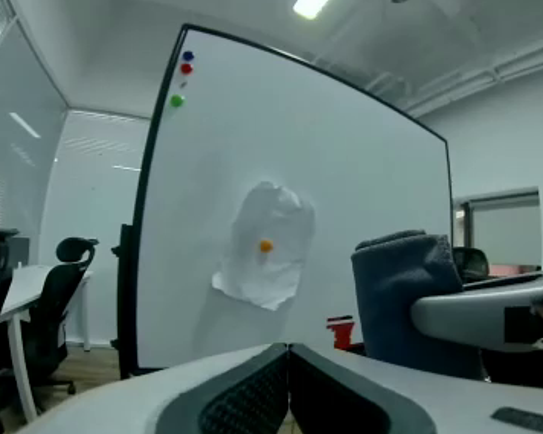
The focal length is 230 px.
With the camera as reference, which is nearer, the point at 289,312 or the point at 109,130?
the point at 289,312

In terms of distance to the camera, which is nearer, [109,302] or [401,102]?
[109,302]

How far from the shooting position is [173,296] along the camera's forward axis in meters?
0.455

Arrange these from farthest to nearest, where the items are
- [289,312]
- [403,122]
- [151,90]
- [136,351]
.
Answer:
1. [151,90]
2. [403,122]
3. [289,312]
4. [136,351]

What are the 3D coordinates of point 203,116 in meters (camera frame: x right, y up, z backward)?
(-0.164, 0.243, -0.527)

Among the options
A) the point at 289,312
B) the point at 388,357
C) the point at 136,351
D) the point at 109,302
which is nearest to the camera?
the point at 388,357

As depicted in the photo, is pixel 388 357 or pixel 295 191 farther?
pixel 295 191

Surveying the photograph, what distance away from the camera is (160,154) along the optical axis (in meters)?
0.481

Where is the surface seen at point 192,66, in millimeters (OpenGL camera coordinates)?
(-205, 391, -531)

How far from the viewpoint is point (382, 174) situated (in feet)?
2.365

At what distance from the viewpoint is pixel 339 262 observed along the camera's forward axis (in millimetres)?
616

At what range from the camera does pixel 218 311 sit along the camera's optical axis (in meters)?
0.484

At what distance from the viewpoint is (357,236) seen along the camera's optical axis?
650 millimetres

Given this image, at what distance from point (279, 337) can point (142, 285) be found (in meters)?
0.343

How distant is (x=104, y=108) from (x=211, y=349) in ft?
8.720

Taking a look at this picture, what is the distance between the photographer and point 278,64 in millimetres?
623

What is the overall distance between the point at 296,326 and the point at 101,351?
2.251 m

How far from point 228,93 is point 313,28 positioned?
8.870ft

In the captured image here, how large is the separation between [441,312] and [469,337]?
2.1 cm

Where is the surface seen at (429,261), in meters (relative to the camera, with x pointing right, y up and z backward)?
(0.099, -0.027, -0.124)

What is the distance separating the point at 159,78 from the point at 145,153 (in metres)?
2.445

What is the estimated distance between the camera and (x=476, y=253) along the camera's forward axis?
1123 mm

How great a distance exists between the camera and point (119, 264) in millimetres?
415
